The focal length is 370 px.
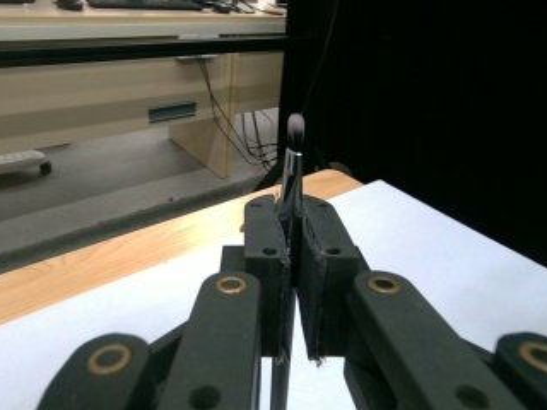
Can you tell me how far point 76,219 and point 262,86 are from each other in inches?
39.29

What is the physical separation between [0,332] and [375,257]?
403 mm

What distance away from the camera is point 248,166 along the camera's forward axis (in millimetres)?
1983

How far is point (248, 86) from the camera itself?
5.482 ft

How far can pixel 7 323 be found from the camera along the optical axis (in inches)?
12.60

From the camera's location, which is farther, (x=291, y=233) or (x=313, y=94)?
(x=313, y=94)

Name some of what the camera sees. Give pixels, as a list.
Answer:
- thin brush (291,183)

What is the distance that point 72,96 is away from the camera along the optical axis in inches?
48.26

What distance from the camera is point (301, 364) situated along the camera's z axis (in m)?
0.33

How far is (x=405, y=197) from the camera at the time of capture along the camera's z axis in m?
0.61

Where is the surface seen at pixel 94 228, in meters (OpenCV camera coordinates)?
(-0.701, 0.090, 1.408)

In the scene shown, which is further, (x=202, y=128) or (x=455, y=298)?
(x=202, y=128)

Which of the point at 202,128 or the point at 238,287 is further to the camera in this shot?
the point at 202,128

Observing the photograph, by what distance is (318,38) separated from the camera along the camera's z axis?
1.37m

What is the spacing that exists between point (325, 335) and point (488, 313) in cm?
40.0

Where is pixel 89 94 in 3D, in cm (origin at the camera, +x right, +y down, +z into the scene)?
(-64.6, -38.8, 125.6)

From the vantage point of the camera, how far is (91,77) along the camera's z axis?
4.031 ft

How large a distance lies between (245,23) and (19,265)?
3.956 feet
